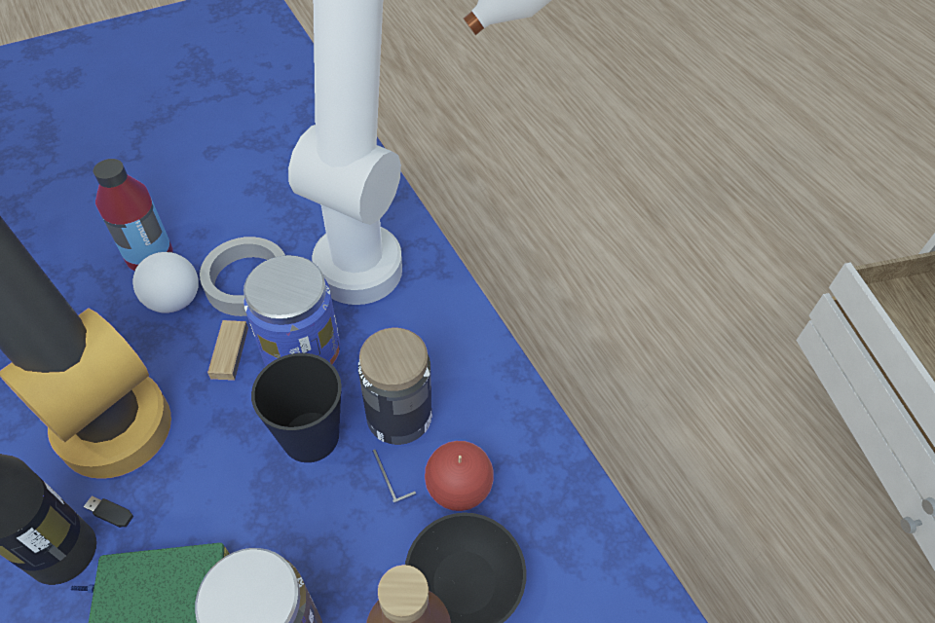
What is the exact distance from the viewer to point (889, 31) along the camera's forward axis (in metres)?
2.383

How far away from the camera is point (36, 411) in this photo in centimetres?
62.6

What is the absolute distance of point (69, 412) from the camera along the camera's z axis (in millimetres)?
643

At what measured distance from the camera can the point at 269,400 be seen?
72.3 cm

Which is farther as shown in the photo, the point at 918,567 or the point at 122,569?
the point at 918,567

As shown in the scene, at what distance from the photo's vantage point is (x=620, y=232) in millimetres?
1850

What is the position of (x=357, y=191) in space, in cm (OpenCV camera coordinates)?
(-10.4, -11.5, 72.4)

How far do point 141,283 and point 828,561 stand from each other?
1.254 meters

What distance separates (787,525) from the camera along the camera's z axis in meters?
1.423

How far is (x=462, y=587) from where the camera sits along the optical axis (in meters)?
0.679

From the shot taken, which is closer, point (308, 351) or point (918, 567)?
point (308, 351)

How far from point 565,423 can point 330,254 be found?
320 mm

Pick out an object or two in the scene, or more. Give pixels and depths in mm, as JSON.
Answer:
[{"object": "cup", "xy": [300, 403], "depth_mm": 764}, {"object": "USB stick", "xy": [109, 511], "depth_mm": 708}]

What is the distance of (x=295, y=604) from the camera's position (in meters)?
0.542

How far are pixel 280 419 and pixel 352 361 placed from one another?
105 millimetres

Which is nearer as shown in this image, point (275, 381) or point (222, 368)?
point (275, 381)

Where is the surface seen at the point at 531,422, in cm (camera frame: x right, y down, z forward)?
(6.6, 11.5, 78.3)

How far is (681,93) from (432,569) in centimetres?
183.0
